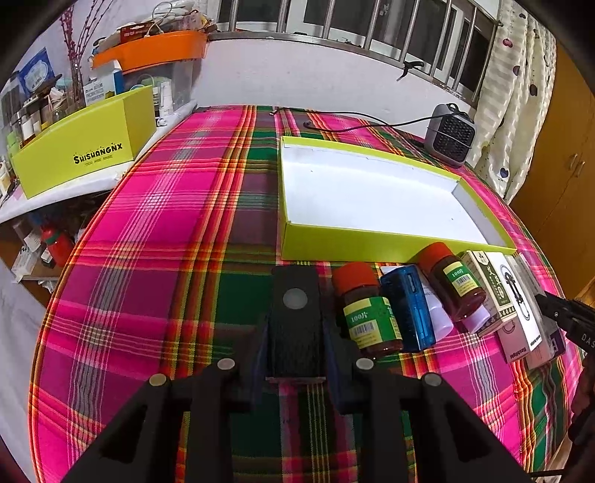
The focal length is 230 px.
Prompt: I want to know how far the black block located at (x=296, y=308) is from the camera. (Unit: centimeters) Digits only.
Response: 11.4

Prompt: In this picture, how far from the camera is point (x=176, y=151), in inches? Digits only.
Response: 10.3

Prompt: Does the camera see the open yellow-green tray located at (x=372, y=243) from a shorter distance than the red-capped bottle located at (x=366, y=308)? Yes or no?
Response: no

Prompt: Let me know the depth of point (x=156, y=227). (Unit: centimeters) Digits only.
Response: 17.1

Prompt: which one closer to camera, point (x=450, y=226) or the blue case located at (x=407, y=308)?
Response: blue case located at (x=407, y=308)

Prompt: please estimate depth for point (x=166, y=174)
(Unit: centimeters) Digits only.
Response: 22.3

